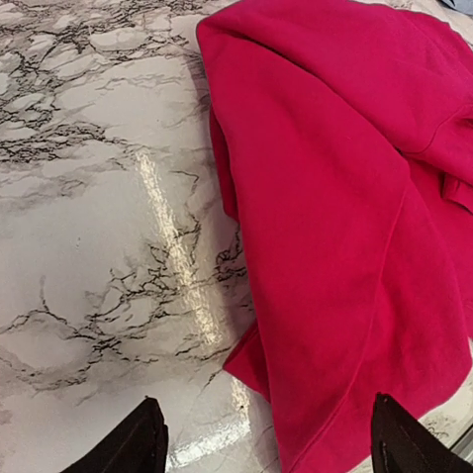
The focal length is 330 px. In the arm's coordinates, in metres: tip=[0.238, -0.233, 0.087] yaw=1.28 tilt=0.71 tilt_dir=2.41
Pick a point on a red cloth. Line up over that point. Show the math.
Red cloth: at (371, 165)
Where the gripper would land: (216, 370)
Error right in the picture: about 0.065 m
Error up in the picture: about 0.101 m
Picture right, in the arm's axes = (cos(yaw), sin(yaw)) = (cos(1.28), sin(1.28)) = (0.287, 0.958)
Picture up, in the arm's axes = (-sin(yaw), cos(yaw)) = (-0.958, 0.287)
Move = error right * picture right + error up * picture up = 0.065 * (0.287, 0.958) + 0.101 * (-0.958, 0.287) = (-0.078, 0.091) m
New position = tip + move = (0.238, -0.233) + (-0.078, 0.091) = (0.160, -0.142) m
Length of the move = sqrt((-0.078)^2 + 0.091^2) = 0.120 m
Already lined up (within 0.02 m)? 0.120 >= 0.02, so no
